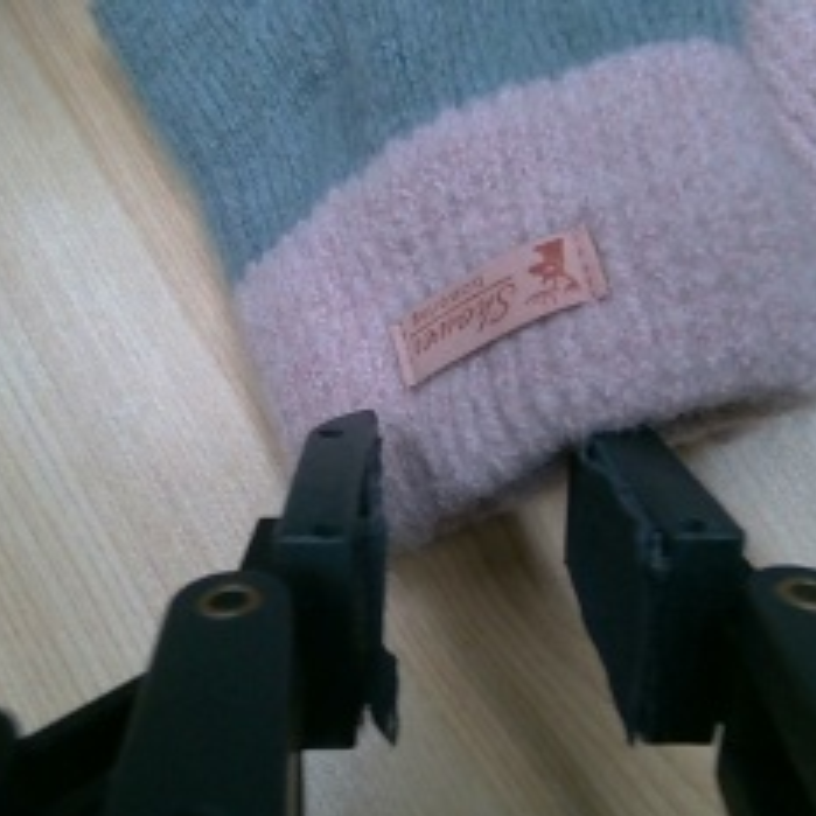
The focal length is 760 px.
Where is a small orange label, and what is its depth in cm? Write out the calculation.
Position in the image: (502, 302)
Edge pixels: (397, 352), (595, 255)
Size in the image = sqrt((595 - 397)^2 + (352 - 255)^2) = 220 px
True size: about 3.1 cm
Depth = focal length * true size / size in the image = 760 * 3.1 / 220 = 10.7 cm
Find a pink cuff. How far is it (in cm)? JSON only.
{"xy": [649, 246], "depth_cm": 10.5}
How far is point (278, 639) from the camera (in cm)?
6.2
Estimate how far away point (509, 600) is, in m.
0.120
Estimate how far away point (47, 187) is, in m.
0.144
